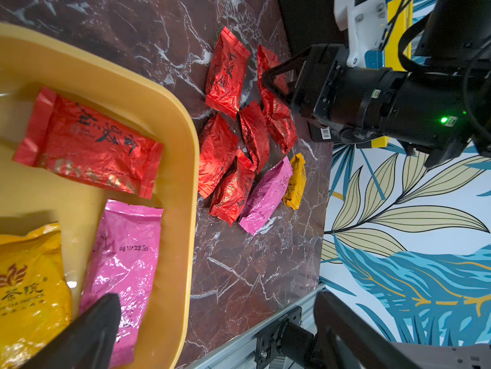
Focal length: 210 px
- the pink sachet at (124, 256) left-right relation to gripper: left
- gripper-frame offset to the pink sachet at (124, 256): 7.9 cm to the left, 4.5 cm down, 7.0 cm forward
